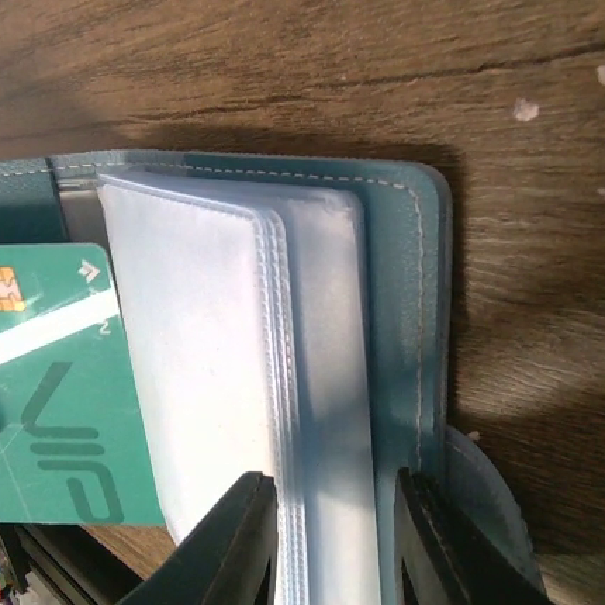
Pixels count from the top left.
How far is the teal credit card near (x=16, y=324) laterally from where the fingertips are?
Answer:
7.5 cm to the left
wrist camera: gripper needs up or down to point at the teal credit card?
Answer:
up
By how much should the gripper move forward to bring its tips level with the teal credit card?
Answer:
4.1 cm
